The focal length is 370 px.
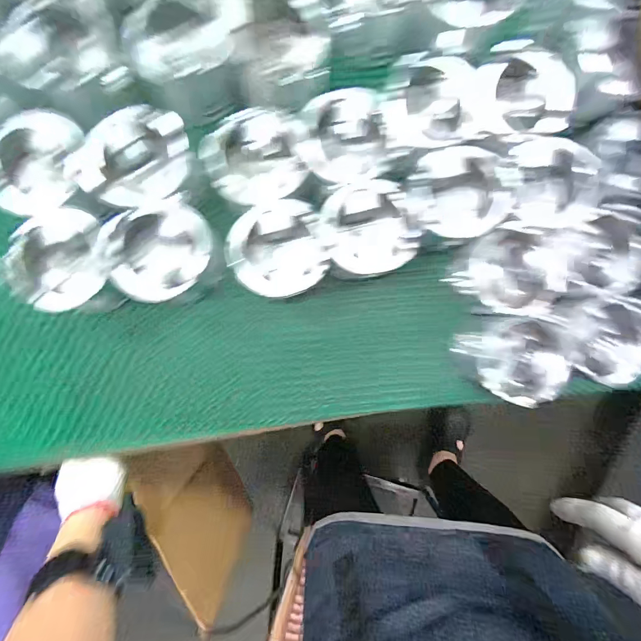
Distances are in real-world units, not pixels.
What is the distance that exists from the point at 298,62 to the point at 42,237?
313mm

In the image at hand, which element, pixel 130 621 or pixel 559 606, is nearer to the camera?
pixel 559 606

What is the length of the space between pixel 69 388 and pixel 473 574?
19.98 inches

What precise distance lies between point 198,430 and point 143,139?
32.7 cm

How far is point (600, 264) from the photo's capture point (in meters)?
0.41

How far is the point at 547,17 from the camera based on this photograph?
0.41 meters

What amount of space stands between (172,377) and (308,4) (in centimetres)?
41.3

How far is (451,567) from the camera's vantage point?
0.43 metres

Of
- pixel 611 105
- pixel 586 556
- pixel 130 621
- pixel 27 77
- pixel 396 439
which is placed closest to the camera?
pixel 586 556

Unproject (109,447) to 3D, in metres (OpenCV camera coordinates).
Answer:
(-0.247, 0.148, 0.428)

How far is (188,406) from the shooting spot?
0.44 meters

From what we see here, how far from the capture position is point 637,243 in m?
0.39

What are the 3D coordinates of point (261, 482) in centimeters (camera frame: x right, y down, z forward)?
(-18.5, 50.7, 114.3)

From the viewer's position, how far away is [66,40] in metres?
0.37

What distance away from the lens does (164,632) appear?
21.51 inches

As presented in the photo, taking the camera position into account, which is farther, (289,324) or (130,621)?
(130,621)

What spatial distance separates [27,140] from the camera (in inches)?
14.19

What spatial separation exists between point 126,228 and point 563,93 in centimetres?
46.6

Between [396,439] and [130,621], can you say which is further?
[396,439]

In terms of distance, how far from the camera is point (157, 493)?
0.62 meters

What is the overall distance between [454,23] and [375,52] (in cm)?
9.2

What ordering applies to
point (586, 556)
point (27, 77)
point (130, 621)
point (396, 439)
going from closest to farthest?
point (586, 556) < point (27, 77) < point (130, 621) < point (396, 439)

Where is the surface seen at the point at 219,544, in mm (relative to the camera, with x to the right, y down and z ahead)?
(-192, 423, 692)
